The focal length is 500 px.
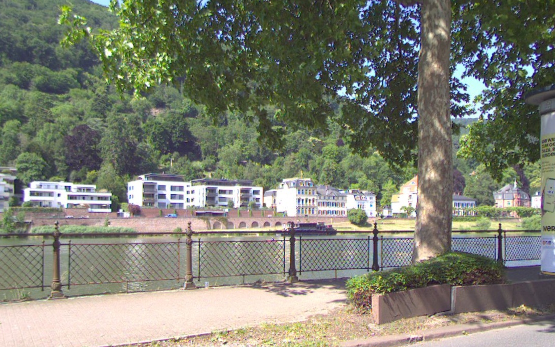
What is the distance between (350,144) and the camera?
18.0 metres

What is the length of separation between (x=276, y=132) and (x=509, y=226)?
9.36 meters

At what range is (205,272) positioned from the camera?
10166 millimetres

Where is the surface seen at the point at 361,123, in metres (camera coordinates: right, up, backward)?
(2.78, 1.59, -16.99)

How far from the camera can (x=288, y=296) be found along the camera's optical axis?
8.82 m

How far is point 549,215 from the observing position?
11.3m

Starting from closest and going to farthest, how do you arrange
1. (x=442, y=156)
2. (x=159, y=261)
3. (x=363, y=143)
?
1. (x=442, y=156)
2. (x=159, y=261)
3. (x=363, y=143)

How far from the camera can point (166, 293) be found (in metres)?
8.90

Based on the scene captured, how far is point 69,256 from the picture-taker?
8742 mm

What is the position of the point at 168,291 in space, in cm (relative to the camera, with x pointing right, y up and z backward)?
(-199, -208, -904)

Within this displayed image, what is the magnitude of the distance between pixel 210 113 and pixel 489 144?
16065 mm

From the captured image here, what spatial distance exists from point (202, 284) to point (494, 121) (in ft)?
52.7

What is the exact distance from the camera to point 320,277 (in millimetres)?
11406

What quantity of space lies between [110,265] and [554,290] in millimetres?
8278

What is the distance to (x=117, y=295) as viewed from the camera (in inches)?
341

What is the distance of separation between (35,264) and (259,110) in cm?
517

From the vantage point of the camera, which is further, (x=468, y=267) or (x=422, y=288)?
(x=468, y=267)

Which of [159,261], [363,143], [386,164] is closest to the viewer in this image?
[159,261]

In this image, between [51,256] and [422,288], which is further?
[51,256]

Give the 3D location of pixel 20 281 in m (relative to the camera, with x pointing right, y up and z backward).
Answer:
(-4.37, -1.75, -8.29)

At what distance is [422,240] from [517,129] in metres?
12.2

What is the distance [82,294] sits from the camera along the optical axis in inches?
340

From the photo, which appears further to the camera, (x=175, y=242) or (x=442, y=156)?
(x=175, y=242)
